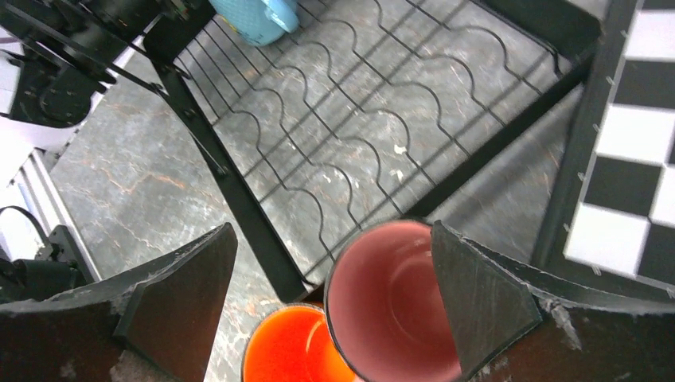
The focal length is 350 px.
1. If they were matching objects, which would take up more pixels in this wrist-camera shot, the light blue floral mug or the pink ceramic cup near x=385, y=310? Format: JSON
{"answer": "the pink ceramic cup"}
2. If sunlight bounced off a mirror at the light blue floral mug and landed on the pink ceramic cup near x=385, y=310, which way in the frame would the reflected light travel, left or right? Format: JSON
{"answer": "right"}
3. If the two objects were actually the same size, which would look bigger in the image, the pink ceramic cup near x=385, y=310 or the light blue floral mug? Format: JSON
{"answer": "the pink ceramic cup"}
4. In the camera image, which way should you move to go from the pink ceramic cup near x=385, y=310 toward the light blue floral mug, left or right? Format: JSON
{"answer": "left"}
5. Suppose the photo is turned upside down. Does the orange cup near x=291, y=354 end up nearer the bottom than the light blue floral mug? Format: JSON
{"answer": "no"}
